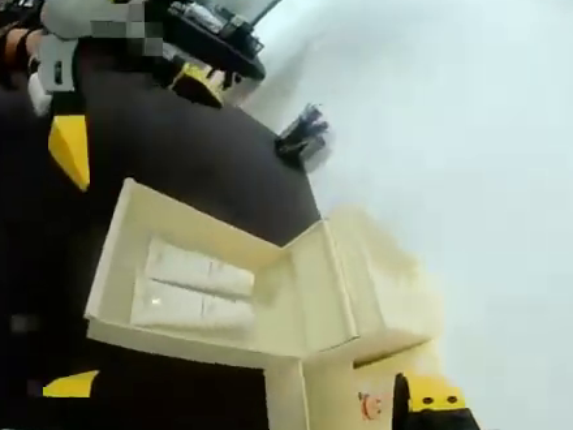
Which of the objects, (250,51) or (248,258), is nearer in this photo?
(248,258)

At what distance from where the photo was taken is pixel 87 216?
214mm

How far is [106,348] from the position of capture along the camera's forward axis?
0.161 m

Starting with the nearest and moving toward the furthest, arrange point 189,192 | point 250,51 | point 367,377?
1. point 367,377
2. point 189,192
3. point 250,51

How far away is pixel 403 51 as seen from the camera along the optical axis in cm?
61.7

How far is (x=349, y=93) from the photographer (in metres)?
0.717

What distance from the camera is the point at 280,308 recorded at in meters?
0.287

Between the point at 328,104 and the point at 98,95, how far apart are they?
61.8cm

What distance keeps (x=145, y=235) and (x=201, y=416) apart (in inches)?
7.15

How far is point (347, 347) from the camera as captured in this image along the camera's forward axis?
0.223m

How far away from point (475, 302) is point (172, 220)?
0.399 meters

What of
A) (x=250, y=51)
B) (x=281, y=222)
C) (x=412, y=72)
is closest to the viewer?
(x=281, y=222)

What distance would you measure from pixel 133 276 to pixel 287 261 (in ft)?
0.546

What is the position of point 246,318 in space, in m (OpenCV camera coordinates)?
(-0.038, 0.102, 0.258)

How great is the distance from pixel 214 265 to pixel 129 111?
27.5cm

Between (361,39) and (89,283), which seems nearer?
(89,283)

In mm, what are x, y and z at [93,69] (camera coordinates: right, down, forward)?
(-314, -266, 340)

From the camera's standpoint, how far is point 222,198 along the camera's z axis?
1.280 ft

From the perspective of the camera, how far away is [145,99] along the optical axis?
0.394 metres

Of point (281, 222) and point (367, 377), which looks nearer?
point (367, 377)

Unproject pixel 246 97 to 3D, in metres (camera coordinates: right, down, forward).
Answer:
(-0.183, -0.598, 1.294)

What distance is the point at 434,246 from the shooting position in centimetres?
39.4

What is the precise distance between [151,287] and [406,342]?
26.7 centimetres
